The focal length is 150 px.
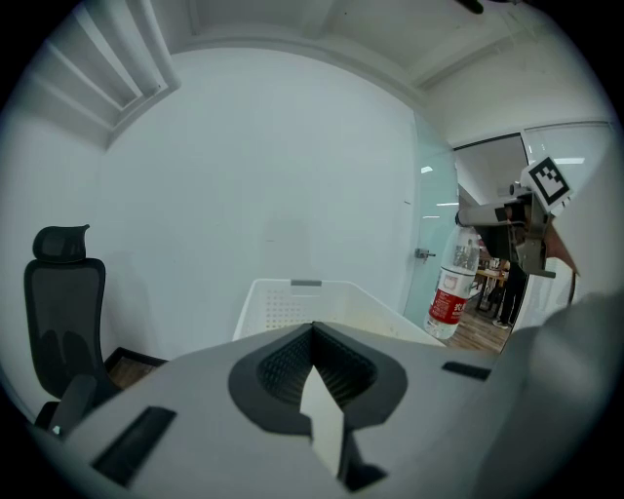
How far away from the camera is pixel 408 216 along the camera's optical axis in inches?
42.45

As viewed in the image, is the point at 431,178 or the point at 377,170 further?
the point at 431,178

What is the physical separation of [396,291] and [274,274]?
1.015 m

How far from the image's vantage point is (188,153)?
22.63 inches

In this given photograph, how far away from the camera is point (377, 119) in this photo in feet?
2.919

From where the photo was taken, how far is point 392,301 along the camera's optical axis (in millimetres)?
1145

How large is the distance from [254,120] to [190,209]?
618 millimetres

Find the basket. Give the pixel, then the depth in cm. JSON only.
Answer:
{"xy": [292, 302], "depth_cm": 35.5}

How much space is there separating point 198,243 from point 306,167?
2.403 ft

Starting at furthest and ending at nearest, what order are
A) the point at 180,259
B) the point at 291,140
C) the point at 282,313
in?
the point at 291,140, the point at 180,259, the point at 282,313

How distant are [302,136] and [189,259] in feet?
3.122

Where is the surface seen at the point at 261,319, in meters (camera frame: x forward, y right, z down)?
(0.337, -0.127, 0.171)

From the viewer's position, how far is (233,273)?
2.435 feet

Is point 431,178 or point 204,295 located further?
point 431,178

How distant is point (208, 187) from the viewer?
644mm

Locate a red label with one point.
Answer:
(448,306)

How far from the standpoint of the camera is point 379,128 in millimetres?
904

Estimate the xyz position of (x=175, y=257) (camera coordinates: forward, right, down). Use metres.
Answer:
(0.629, -0.740, 0.040)

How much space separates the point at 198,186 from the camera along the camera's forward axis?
0.626 meters
